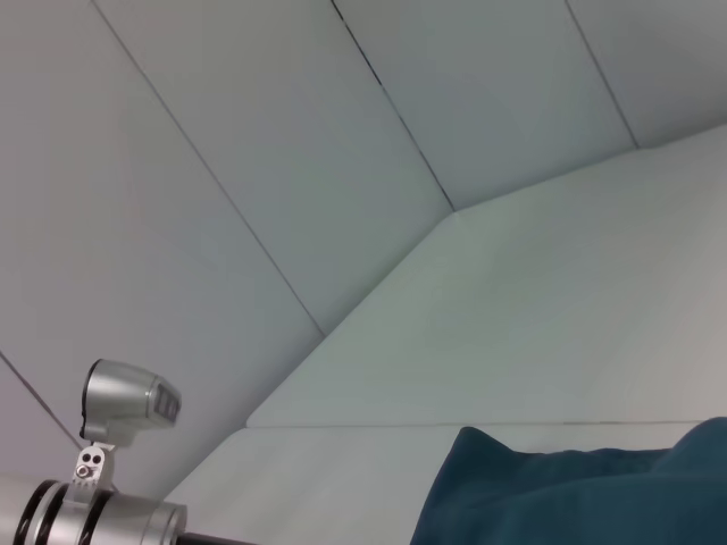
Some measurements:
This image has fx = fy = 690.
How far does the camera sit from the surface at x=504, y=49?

1.042m from the camera.

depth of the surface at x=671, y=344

I'd estimate 0.560m.

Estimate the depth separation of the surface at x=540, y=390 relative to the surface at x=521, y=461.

Roughly 0.080m.

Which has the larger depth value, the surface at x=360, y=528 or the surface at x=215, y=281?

The surface at x=215, y=281 lies farther out.

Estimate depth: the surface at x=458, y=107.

Roughly 1.159m.

